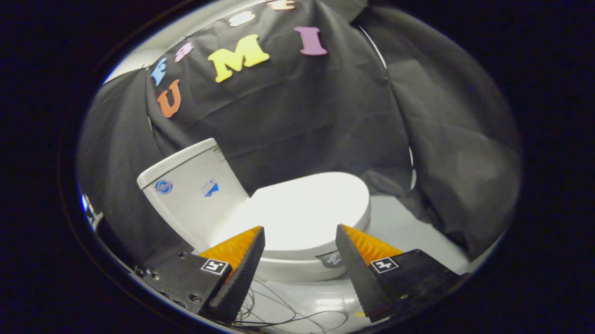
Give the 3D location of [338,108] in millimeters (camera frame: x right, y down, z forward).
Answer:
(222, -420, 815)

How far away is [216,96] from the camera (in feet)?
2.61

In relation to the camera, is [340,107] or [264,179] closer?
[340,107]

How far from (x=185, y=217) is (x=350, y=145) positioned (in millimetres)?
960

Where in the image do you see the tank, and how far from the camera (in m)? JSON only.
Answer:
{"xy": [188, 192], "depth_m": 0.367}

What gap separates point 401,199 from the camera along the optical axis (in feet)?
2.58

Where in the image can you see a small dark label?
(330,260)

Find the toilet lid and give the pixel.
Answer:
[307,204]

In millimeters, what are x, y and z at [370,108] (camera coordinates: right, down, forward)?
(403, -410, 747)

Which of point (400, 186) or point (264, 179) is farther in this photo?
point (264, 179)

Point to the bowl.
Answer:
[297,269]

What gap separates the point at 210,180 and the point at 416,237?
0.95 metres

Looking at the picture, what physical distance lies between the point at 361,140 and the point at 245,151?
0.80m

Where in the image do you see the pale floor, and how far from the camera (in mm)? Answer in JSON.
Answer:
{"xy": [409, 227], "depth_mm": 567}

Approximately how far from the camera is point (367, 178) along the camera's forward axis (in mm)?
994

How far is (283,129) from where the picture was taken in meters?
0.92

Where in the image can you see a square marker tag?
(214, 266)

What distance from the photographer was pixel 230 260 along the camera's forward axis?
0.259 feet

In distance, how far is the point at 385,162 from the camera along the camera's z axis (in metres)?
0.90

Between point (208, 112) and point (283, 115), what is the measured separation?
1.894 ft

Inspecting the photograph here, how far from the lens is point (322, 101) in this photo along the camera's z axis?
803 millimetres

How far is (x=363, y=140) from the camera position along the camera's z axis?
0.88m

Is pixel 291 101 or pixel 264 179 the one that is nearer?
pixel 291 101
